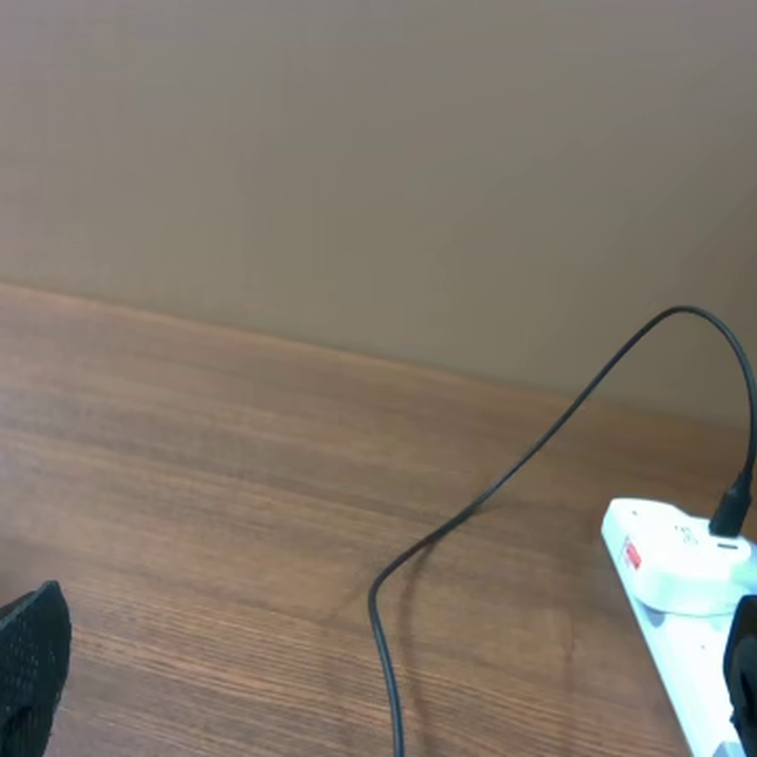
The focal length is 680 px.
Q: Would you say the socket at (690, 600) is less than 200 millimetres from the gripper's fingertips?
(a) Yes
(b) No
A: (b) No
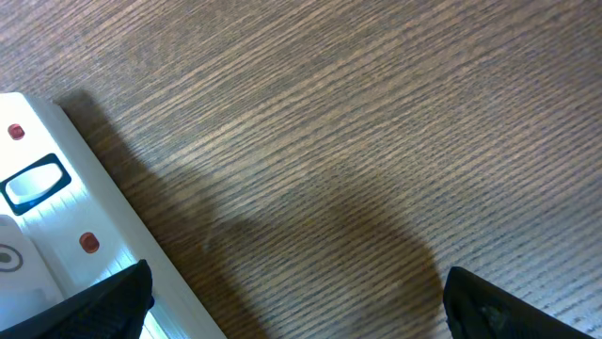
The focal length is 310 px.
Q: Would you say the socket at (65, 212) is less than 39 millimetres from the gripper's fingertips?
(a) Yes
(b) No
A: (b) No
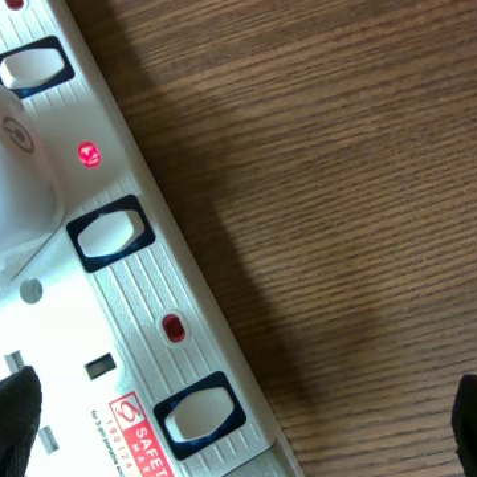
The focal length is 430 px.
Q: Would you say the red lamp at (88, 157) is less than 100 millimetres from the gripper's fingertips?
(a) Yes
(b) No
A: (a) Yes
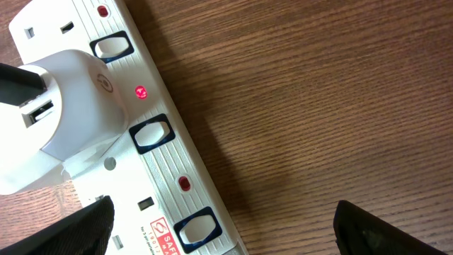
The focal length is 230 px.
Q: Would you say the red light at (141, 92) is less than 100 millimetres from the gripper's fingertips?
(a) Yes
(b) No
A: (a) Yes
